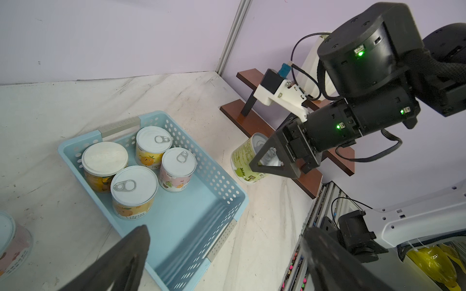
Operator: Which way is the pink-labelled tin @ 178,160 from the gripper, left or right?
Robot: Left
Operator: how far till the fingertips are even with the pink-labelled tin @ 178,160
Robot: Roughly 24.9 cm
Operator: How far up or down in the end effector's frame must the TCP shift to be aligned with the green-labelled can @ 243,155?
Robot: 6.5 cm down
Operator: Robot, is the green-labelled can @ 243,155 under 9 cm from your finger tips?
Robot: No
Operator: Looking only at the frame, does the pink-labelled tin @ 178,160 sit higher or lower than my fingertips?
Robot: Higher
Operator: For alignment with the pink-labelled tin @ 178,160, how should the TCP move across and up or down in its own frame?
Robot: 11.2 cm left, 10.9 cm down
